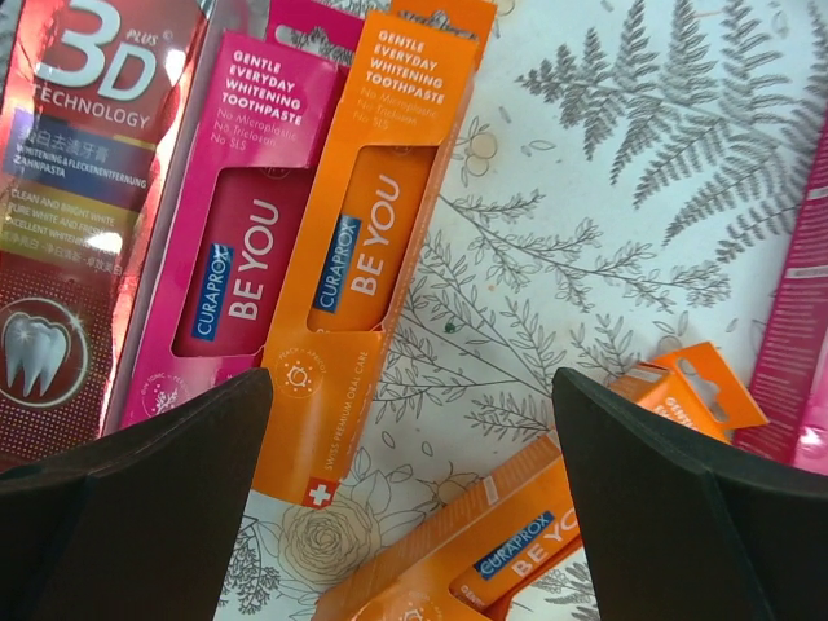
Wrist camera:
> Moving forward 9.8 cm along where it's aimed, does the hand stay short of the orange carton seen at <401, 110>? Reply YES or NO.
NO
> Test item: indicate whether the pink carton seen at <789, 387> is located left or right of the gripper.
right
